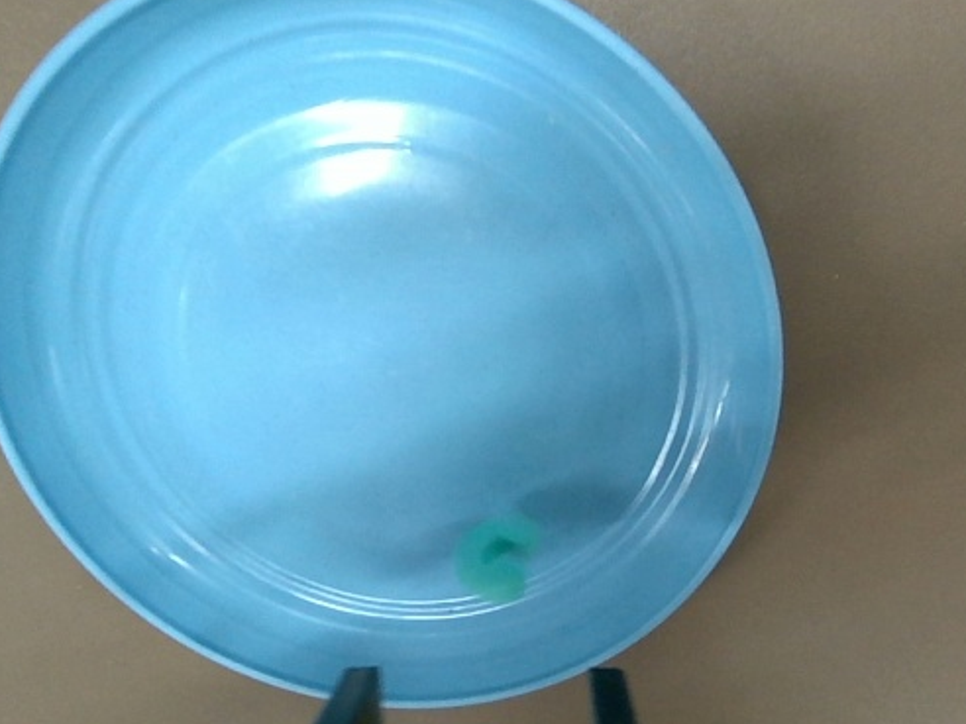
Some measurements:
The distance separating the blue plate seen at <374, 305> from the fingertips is 0.10 m.
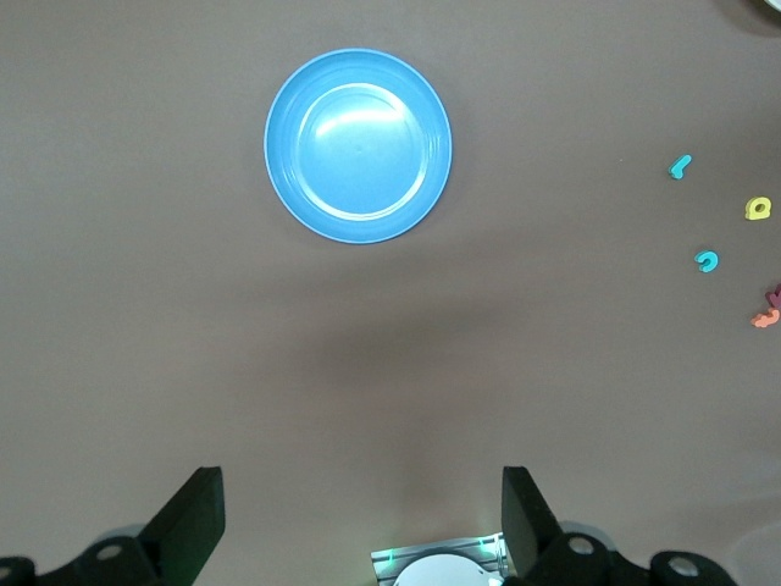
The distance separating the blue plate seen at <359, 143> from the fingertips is 0.42 m.
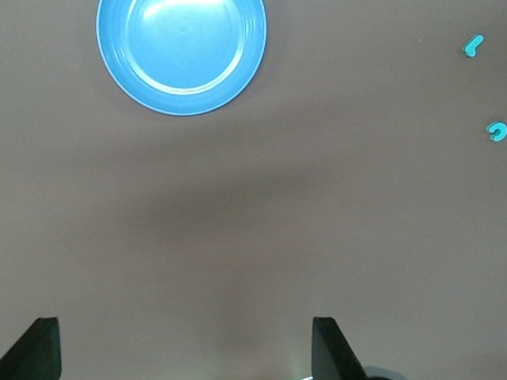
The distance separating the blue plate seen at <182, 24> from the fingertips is 0.42 m.
